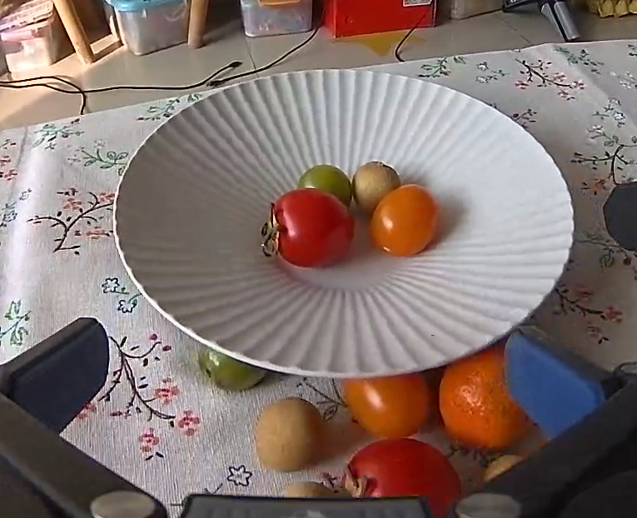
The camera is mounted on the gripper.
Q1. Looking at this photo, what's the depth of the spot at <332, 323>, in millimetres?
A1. 249 millimetres

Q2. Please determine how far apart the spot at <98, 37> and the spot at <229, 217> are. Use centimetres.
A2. 105.6 centimetres

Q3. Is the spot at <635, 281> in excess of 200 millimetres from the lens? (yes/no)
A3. Yes

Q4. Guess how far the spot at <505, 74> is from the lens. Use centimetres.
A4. 42.7 centimetres

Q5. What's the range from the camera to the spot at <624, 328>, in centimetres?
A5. 26.5 centimetres

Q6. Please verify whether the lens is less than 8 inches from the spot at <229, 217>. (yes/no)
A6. No

